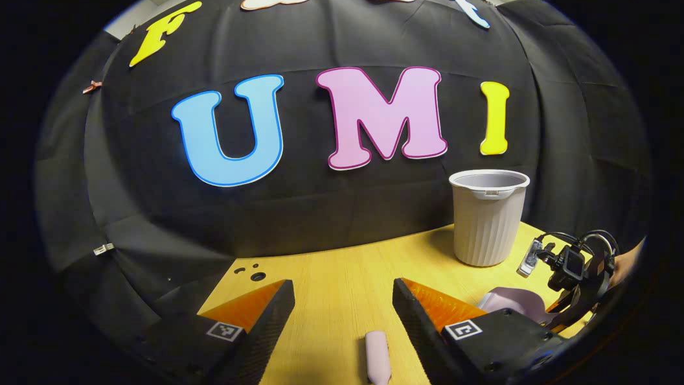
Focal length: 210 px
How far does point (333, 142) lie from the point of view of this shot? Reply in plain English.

The distance between the lens and point (333, 142) is 479 mm.

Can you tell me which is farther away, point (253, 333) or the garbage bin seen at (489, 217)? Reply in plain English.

Out of point (253, 333) and the garbage bin seen at (489, 217), the one further from the camera is the garbage bin seen at (489, 217).

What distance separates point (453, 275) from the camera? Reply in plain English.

Point (453, 275) is at a depth of 406 mm.

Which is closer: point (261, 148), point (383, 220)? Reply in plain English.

When point (261, 148) and point (383, 220) are compared by distance to the camera, the closer is point (261, 148).

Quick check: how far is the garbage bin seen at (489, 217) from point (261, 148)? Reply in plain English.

As the crow flies, the garbage bin seen at (489, 217) to point (261, 148) is 548 mm.

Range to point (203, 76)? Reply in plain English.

From the lens, point (203, 76) is about 363 mm away.

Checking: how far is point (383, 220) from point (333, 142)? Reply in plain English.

The actual distance between point (383, 220) and point (333, 142) is close to 281 mm.

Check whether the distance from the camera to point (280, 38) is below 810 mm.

yes

